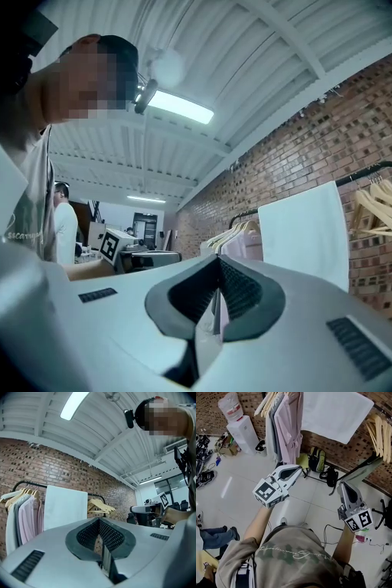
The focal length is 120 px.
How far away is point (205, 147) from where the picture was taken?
1768 millimetres

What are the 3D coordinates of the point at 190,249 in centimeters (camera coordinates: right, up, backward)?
(-14.7, -128.5, -266.7)

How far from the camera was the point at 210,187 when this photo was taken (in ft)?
7.339

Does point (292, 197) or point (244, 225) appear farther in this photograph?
point (244, 225)

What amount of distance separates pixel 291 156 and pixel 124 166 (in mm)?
3225

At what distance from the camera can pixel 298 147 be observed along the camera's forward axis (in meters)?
0.723

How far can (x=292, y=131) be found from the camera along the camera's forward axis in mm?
774

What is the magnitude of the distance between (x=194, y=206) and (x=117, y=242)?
2.665 meters

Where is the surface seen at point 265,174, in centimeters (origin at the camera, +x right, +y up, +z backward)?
(71.6, 23.3, -104.2)

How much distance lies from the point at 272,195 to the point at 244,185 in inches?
17.38

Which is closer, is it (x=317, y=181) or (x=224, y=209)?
(x=317, y=181)

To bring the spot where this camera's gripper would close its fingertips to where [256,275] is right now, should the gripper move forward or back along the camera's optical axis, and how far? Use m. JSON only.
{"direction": "back", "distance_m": 0.043}

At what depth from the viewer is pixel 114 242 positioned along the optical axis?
226mm

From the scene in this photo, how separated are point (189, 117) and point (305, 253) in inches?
54.80

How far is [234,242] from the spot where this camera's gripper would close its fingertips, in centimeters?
52.5

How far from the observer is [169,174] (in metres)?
2.996

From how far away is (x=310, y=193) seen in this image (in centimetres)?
34.2

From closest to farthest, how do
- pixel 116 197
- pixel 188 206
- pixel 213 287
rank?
pixel 213 287, pixel 188 206, pixel 116 197

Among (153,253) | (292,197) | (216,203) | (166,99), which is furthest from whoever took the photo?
(216,203)

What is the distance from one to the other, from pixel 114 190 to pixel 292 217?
15.619ft

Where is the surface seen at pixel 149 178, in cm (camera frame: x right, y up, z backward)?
(-118.6, 44.8, -285.9)

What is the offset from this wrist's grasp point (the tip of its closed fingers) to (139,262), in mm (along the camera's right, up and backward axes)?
(-137, -85, -116)

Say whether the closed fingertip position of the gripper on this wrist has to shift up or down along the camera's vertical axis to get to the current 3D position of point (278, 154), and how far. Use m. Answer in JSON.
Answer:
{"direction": "up", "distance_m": 0.478}

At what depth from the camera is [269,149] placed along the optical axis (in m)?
1.028

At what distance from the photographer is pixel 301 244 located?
341 millimetres

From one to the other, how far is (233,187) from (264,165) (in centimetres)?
54.3

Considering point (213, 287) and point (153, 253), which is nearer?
point (213, 287)
